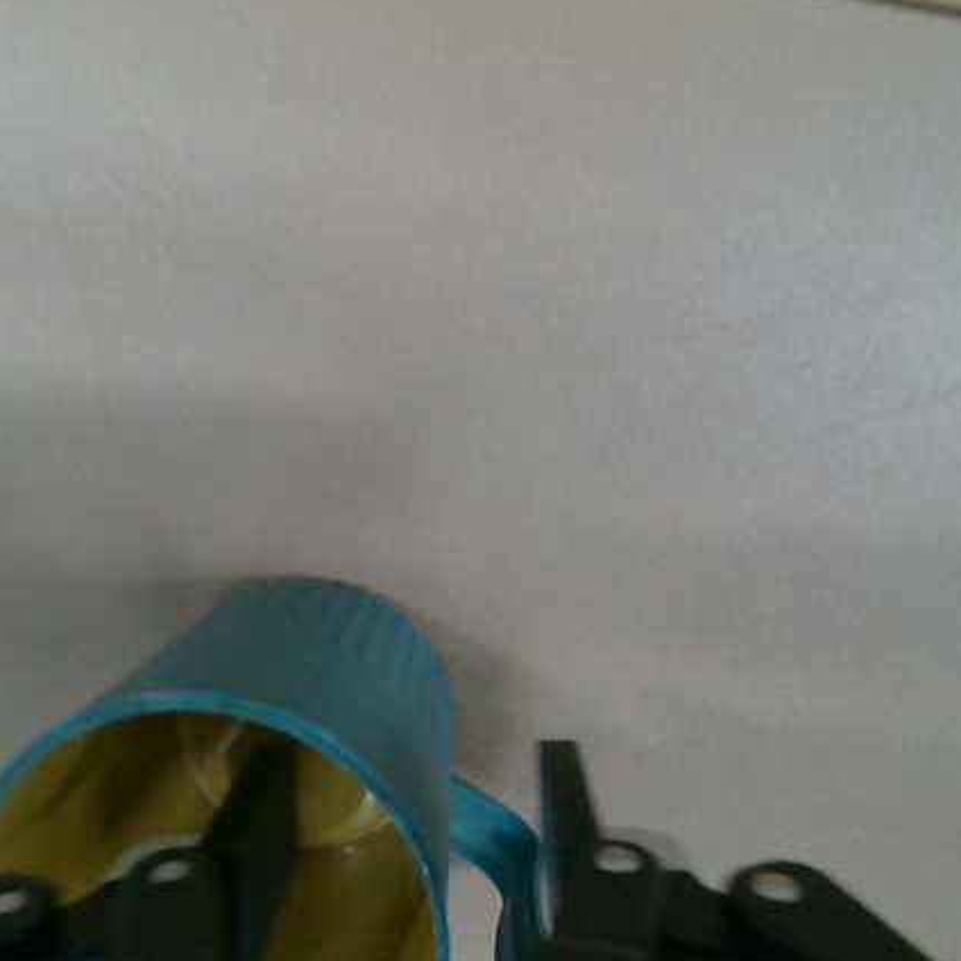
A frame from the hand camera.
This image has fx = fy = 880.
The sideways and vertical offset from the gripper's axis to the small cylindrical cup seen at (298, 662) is 22 millimetres left and 22 millimetres up.
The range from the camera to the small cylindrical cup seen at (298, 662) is 167 millimetres.
